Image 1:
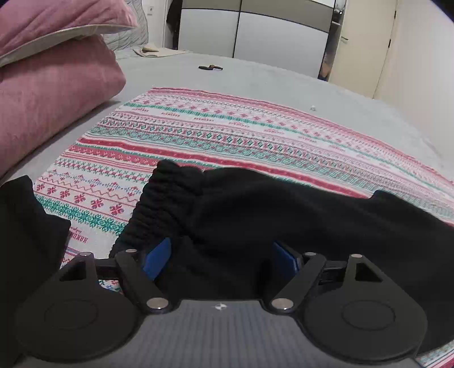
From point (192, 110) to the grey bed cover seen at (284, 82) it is 535 mm.
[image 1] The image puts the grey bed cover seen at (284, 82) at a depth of 761 mm.
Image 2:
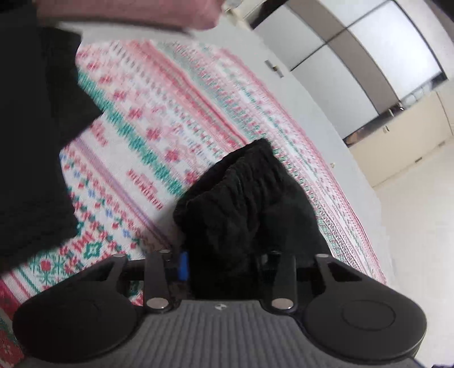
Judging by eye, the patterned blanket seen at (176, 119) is 228 mm from the camera.
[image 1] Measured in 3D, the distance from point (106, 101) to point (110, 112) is 83 mm.
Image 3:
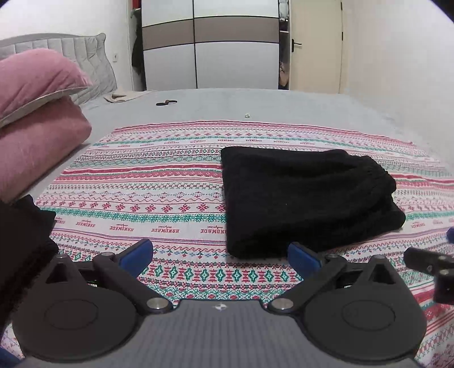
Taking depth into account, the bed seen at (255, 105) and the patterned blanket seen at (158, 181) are 498 mm apart.
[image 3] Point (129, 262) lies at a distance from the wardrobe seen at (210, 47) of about 2174 mm.
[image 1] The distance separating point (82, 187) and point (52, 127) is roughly 170 mm.
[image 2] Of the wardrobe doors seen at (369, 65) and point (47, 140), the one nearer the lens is point (47, 140).
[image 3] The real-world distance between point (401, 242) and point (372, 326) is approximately 238 mm.
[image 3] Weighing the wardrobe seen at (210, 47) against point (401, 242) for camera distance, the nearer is point (401, 242).
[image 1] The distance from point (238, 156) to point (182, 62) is 812 mm.
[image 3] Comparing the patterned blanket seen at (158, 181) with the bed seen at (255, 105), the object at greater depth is the bed.
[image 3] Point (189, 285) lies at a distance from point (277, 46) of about 2163 mm.
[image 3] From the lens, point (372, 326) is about 40 mm away.
